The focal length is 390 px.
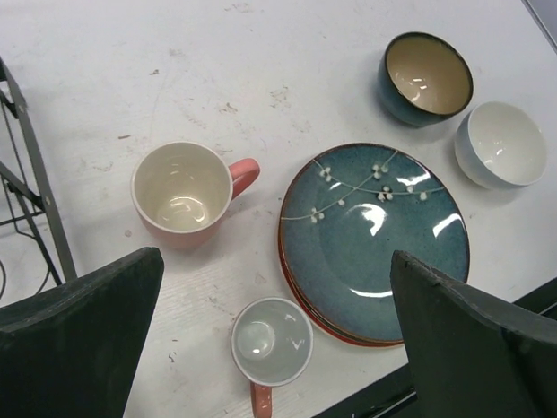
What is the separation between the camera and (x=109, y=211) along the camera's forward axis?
0.402 meters

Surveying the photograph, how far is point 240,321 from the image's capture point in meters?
0.318

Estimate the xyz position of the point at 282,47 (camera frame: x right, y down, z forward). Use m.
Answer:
(0.005, -0.217, 0.520)

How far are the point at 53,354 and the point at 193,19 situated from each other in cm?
50.5

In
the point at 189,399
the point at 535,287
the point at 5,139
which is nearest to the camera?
the point at 189,399

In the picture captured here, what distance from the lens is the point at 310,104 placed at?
19.72 inches

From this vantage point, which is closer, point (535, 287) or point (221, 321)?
point (221, 321)

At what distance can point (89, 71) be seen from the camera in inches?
17.58

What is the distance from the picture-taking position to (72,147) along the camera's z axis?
1.361ft

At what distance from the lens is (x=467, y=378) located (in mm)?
83

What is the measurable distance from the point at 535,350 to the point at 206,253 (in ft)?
1.214

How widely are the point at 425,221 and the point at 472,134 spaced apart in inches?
6.47

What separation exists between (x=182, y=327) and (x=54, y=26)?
0.376 m

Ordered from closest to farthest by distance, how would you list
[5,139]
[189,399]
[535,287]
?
[189,399] → [5,139] → [535,287]

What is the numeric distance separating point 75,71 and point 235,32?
20.0 cm

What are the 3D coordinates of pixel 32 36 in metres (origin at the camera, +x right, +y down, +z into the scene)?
(-0.279, -0.196, 0.445)

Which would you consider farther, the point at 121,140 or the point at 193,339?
the point at 121,140

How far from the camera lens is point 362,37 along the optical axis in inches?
22.06

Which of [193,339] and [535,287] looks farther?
[535,287]

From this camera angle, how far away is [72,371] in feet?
0.295

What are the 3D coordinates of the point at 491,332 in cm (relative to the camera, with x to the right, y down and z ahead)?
(4.1, 2.4, 7.4)

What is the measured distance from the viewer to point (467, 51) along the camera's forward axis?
1.975 ft

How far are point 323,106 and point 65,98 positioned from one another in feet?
0.990
